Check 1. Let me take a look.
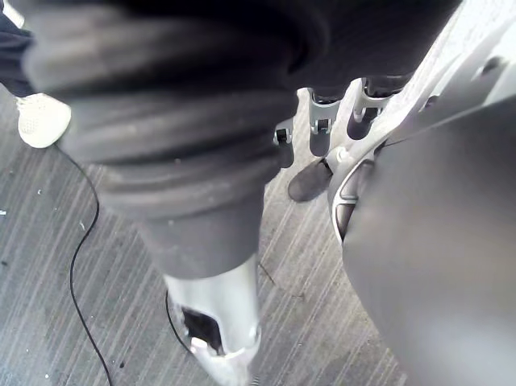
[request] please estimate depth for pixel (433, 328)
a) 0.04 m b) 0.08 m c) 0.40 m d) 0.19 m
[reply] b) 0.08 m
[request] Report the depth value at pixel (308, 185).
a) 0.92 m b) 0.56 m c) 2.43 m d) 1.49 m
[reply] b) 0.56 m
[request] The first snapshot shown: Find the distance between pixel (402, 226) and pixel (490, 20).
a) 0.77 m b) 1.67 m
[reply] a) 0.77 m
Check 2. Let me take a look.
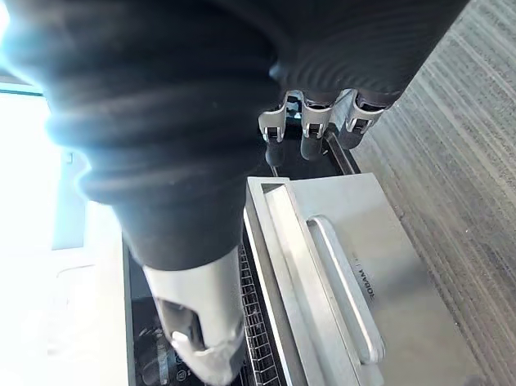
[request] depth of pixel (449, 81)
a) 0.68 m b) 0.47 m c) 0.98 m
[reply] a) 0.68 m
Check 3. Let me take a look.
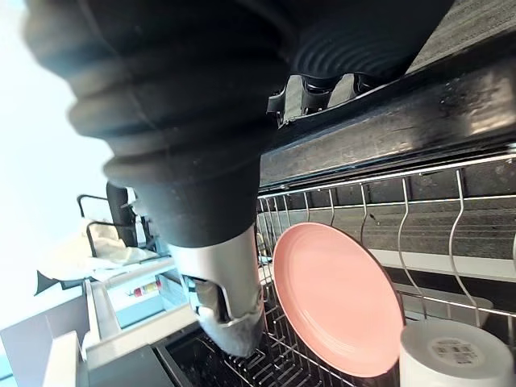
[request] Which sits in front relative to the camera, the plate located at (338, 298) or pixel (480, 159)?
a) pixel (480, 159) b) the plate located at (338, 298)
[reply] a) pixel (480, 159)
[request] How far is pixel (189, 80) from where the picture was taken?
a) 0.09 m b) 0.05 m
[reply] a) 0.09 m
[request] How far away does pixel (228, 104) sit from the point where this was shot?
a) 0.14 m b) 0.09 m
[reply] b) 0.09 m
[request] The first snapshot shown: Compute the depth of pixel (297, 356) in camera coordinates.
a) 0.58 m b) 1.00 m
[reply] a) 0.58 m
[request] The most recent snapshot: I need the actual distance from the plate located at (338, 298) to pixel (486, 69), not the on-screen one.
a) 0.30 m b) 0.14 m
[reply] a) 0.30 m
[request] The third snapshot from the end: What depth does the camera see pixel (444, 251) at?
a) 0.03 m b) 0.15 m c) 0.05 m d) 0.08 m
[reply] d) 0.08 m
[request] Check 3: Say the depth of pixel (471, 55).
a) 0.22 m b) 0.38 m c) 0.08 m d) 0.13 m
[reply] d) 0.13 m
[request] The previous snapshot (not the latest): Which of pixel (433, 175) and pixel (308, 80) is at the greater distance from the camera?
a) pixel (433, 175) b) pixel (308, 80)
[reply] a) pixel (433, 175)
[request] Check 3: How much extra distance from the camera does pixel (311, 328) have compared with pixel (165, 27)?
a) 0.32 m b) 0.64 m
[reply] a) 0.32 m
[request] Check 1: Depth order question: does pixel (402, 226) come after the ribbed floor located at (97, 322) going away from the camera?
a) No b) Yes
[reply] a) No
